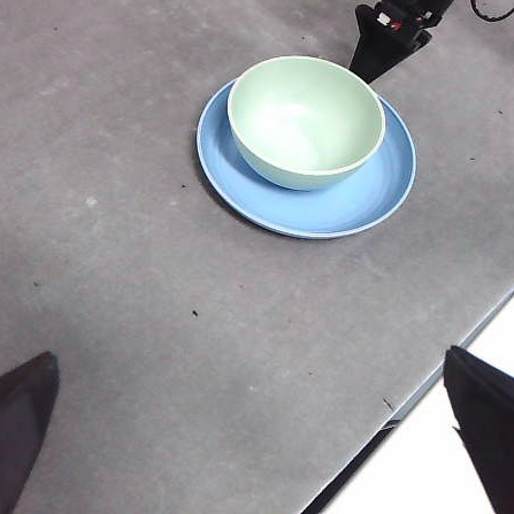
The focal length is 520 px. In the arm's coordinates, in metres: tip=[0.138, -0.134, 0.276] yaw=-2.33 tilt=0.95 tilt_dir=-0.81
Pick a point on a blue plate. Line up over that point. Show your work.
Blue plate: at (351, 206)
Spot straight below the gripper: (228, 509)
Offset right in the picture ≈ 0.102 m
Offset up in the picture ≈ 0.236 m
Picture right, in the arm's axes = (cos(yaw), sin(yaw)) = (cos(-2.33), sin(-2.33)) = (-0.688, -0.725)
Picture up, in the arm's axes = (-sin(yaw), cos(yaw)) = (0.725, -0.688)
Move = offset right · picture right + offset up · picture up = 0.102 · (-0.688, -0.725) + 0.236 · (0.725, -0.688) = (0.101, -0.236) m
Target = tip + move = (0.138, -0.134) + (0.101, -0.236) = (0.239, -0.370) m
Length of the move = √(0.101² + (-0.236)²) = 0.257 m
Lined up before the move (within 0.02 m)? 0.257 ≥ 0.02, so no
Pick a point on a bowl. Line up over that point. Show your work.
Bowl: at (307, 120)
Spot straight below the gripper: (228, 509)
Offset right in the picture ≈ 0.069 m
Offset up in the picture ≈ 0.336 m
Picture right, in the arm's axes = (cos(yaw), sin(yaw)) = (cos(-2.33), sin(-2.33)) = (-0.688, -0.725)
Picture up, in the arm's axes = (-sin(yaw), cos(yaw)) = (0.725, -0.688)
Move = offset right · picture right + offset up · picture up = 0.069 · (-0.688, -0.725) + 0.336 · (0.725, -0.688) = (0.196, -0.281) m
Target = tip + move = (0.138, -0.134) + (0.196, -0.281) = (0.334, -0.415) m
Length of the move = √(0.196² + (-0.281)²) = 0.343 m
Lined up before the move (within 0.02 m)? 0.343 ≥ 0.02, so no
